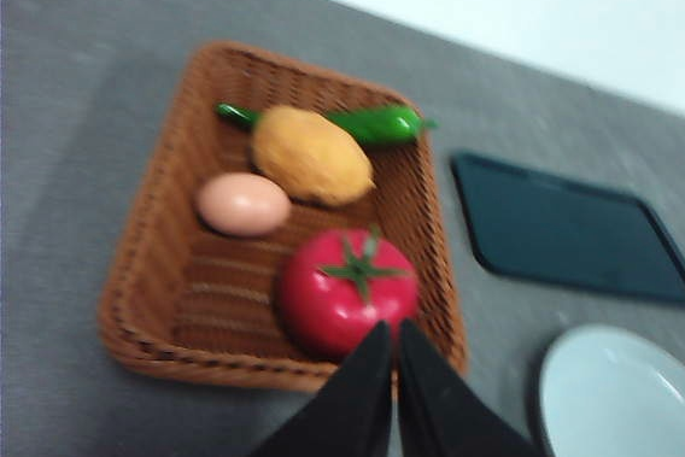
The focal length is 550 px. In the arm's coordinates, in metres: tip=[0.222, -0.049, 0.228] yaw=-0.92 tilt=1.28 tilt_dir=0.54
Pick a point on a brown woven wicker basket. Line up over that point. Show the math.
Brown woven wicker basket: pixel (139, 318)
Going straight down, the gripper lands: below the image
Error right in the image: about -0.078 m
Error up in the image: about 0.099 m
Image right, in the arm's axes = (cos(yaw), sin(yaw)) = (cos(-0.92), sin(-0.92)) = (0.606, -0.796)
Image up, in the arm's axes = (-sin(yaw), cos(yaw)) = (0.796, 0.606)
Move = error right * image right + error up * image up = -0.078 * (0.606, -0.796) + 0.099 * (0.796, 0.606) = (0.032, 0.122) m
Target = tip + move = (0.222, -0.049) + (0.032, 0.122) = (0.254, 0.073) m
Distance to move = sqrt(0.032^2 + 0.122^2) = 0.126 m
Lined up already (within 0.02 m)? 0.126 >= 0.02, so no
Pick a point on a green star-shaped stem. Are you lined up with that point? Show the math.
Green star-shaped stem: pixel (355, 271)
Going straight down, the gripper lands: below the image
Error right in the image: about 0.022 m
Error up in the image: about 0.141 m
Image right, in the arm's axes = (cos(yaw), sin(yaw)) = (cos(-0.92), sin(-0.92)) = (0.606, -0.796)
Image up, in the arm's axes = (-sin(yaw), cos(yaw)) = (0.796, 0.606)
Move = error right * image right + error up * image up = 0.022 * (0.606, -0.796) + 0.141 * (0.796, 0.606) = (0.126, 0.068) m
Target = tip + move = (0.222, -0.049) + (0.126, 0.068) = (0.348, 0.019) m
Distance to move = sqrt(0.126^2 + 0.068^2) = 0.143 m
Lined up (within 0.02 m)? 0.143 >= 0.02, so no
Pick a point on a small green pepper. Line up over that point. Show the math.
Small green pepper: pixel (376, 126)
Going straight down, the gripper lands: below the image
Error right in the image: about 0.031 m
Error up in the image: about 0.313 m
Image right, in the arm's axes = (cos(yaw), sin(yaw)) = (cos(-0.92), sin(-0.92)) = (0.606, -0.796)
Image up, in the arm's axes = (-sin(yaw), cos(yaw)) = (0.796, 0.606)
Move = error right * image right + error up * image up = 0.031 * (0.606, -0.796) + 0.313 * (0.796, 0.606) = (0.268, 0.165) m
Target = tip + move = (0.222, -0.049) + (0.268, 0.165) = (0.490, 0.116) m
Distance to move = sqrt(0.268^2 + 0.165^2) = 0.315 m
Lined up already (within 0.02 m)? 0.315 >= 0.02, so no
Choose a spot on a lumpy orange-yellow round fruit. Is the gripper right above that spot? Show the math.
Lumpy orange-yellow round fruit: pixel (311, 153)
Going straight down, the gripper lands: below the image
Error right in the image: about -0.016 m
Error up in the image: about 0.248 m
Image right, in the arm's axes = (cos(yaw), sin(yaw)) = (cos(-0.92), sin(-0.92)) = (0.606, -0.796)
Image up, in the arm's axes = (-sin(yaw), cos(yaw)) = (0.796, 0.606)
Move = error right * image right + error up * image up = -0.016 * (0.606, -0.796) + 0.248 * (0.796, 0.606) = (0.188, 0.163) m
Target = tip + move = (0.222, -0.049) + (0.188, 0.163) = (0.410, 0.114) m
Distance to move = sqrt(0.188^2 + 0.163^2) = 0.249 m
Lined up (within 0.02 m)? 0.249 >= 0.02, so no
